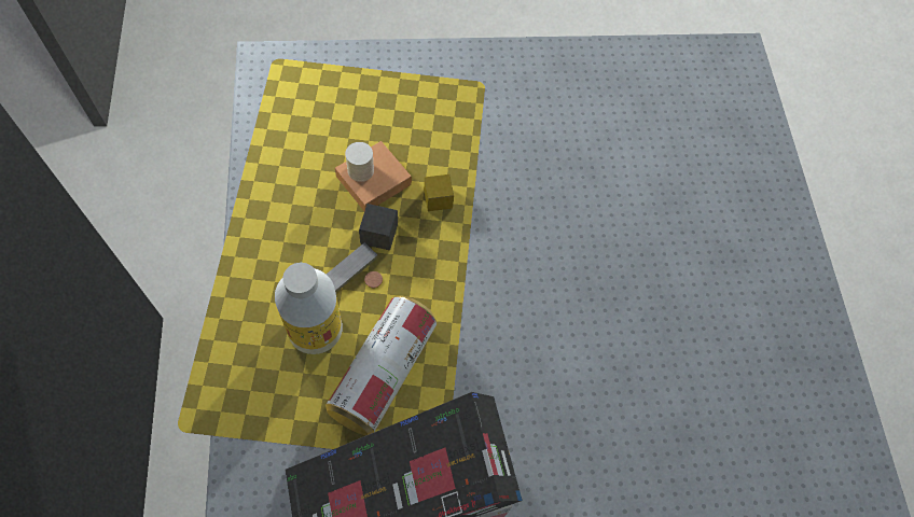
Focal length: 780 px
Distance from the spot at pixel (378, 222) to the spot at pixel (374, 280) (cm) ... 6.2
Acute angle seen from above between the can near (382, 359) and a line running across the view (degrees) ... 62
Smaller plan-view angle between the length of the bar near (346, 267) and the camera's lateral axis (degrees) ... 45
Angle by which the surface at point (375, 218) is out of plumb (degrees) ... 90
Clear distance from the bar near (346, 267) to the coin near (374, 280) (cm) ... 0.7
